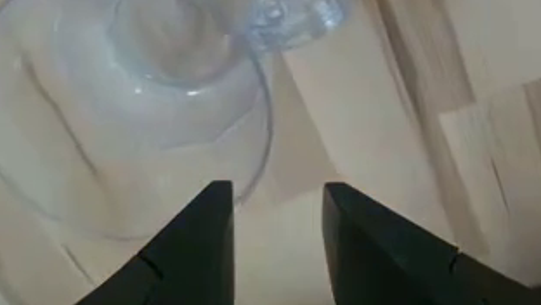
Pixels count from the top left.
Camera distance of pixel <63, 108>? about 223 mm
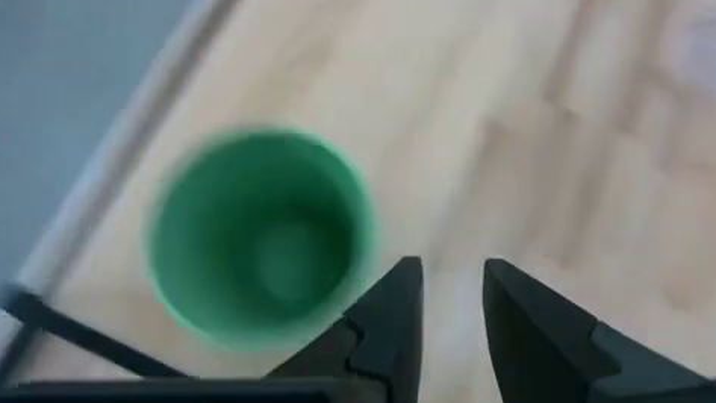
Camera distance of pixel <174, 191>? about 212 mm
